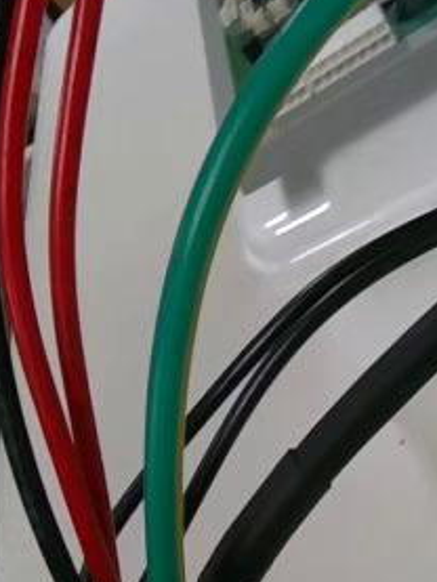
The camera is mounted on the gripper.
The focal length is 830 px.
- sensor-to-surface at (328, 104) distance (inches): 11
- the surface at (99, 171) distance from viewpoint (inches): 29
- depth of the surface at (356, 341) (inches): 15
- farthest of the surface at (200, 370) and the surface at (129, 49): surface at (129, 49)
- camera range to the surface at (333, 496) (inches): 14
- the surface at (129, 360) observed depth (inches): 21
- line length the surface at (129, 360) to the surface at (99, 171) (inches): 10
